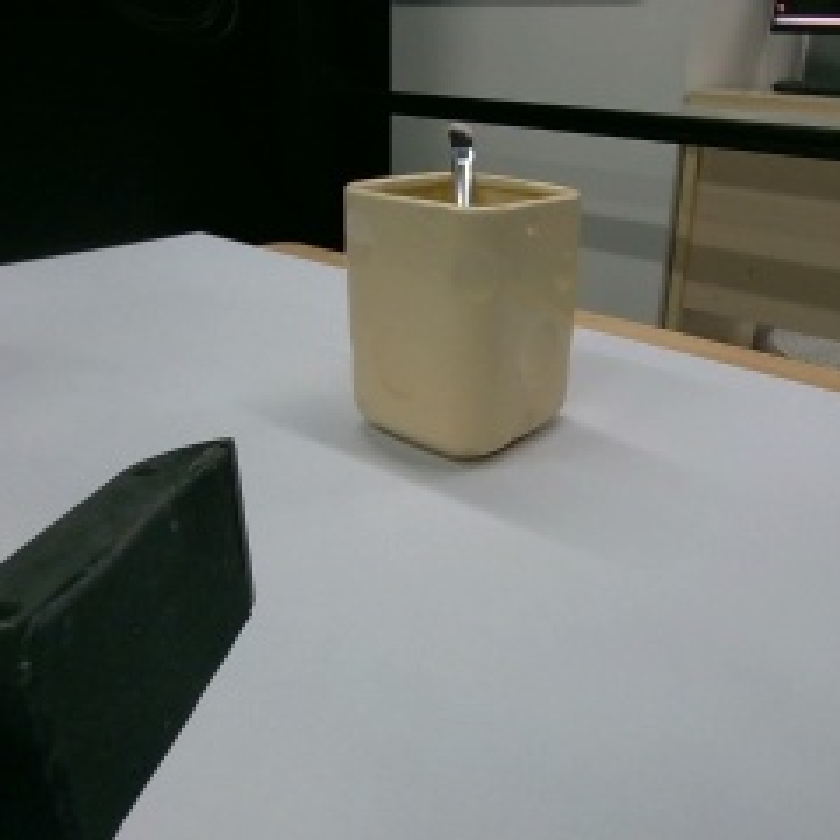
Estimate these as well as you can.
Quick one: is the cup under 20 centimeters wide?
yep
Which has the lower depth value, the makeup brush or the cup? Tell me briefly.
The cup sits closer.
